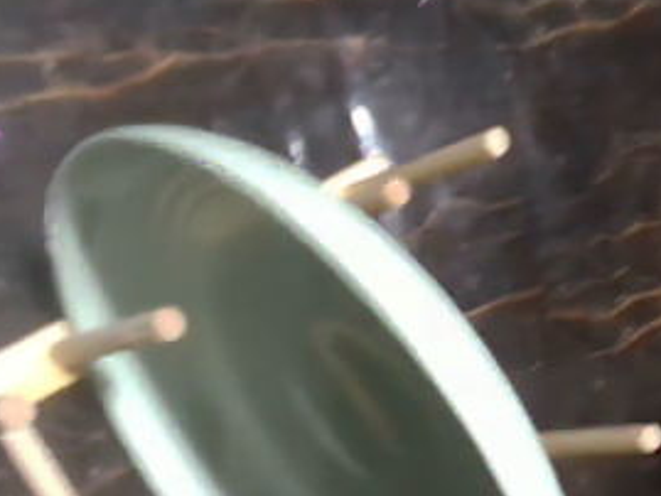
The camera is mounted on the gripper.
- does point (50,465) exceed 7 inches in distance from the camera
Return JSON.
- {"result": true}
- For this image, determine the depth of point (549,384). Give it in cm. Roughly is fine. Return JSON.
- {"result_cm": 48}
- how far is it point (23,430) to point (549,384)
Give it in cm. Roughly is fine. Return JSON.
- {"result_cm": 23}
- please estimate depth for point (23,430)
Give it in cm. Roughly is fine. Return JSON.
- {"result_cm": 37}
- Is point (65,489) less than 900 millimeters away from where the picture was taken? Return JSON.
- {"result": true}
